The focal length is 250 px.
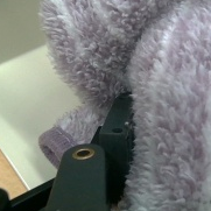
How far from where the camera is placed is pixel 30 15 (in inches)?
6.09

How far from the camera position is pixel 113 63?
8.5 centimetres

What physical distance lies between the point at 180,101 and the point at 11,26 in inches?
4.60

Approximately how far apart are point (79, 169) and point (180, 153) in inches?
1.01

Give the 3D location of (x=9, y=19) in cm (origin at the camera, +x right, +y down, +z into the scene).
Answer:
(-5.1, -4.7, 15.3)

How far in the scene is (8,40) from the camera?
0.474ft

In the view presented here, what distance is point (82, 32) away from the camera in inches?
3.23

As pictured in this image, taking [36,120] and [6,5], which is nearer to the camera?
[36,120]

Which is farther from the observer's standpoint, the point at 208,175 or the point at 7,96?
the point at 7,96

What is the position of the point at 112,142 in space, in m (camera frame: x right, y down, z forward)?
(0.002, 0.011, 0.074)

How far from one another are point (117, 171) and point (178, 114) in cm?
2.5

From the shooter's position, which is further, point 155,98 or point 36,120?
point 36,120

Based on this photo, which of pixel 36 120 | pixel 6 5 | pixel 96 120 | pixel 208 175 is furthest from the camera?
pixel 6 5

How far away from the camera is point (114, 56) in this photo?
0.084 meters

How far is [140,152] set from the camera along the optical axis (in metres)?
0.073

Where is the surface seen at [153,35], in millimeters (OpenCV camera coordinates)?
(14, -21, 75)

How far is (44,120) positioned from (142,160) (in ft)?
0.202

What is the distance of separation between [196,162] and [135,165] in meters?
0.018

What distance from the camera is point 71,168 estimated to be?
66mm

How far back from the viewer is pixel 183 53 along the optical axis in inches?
2.66

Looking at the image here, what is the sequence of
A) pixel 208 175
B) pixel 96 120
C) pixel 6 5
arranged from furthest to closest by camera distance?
pixel 6 5, pixel 96 120, pixel 208 175

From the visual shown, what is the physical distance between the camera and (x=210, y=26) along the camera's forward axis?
6.6 centimetres

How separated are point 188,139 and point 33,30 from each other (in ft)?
0.376
